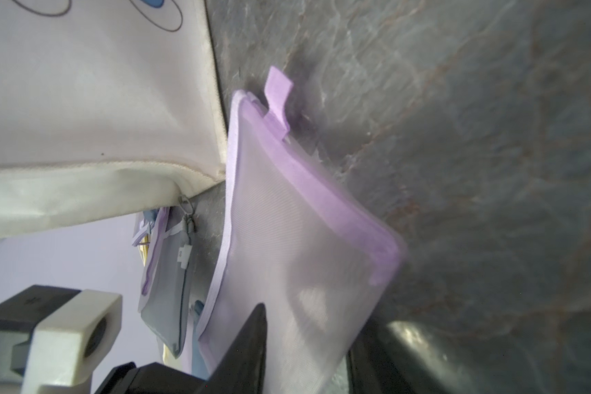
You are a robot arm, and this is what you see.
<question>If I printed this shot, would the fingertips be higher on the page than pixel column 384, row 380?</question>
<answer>Yes.</answer>
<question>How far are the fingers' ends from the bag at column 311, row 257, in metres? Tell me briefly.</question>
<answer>Measured at the fingertips, my distance to the bag at column 311, row 257 is 0.023 m.</answer>
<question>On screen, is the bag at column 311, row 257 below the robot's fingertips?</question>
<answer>No.</answer>
